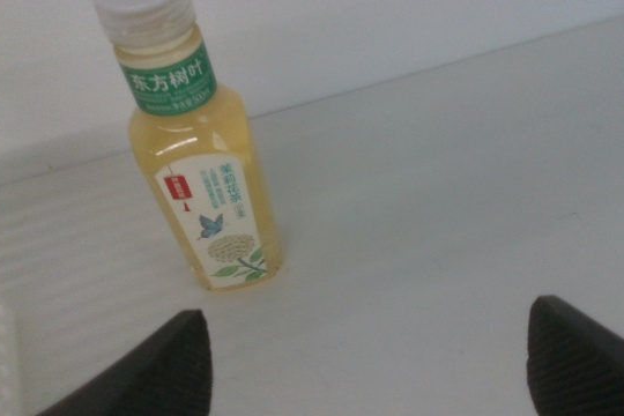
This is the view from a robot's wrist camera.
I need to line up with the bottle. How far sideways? Close to 85 millimeters left.
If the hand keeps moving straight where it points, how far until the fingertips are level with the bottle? Still 154 millimeters.
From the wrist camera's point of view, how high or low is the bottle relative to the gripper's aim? Go 4 millimeters up.
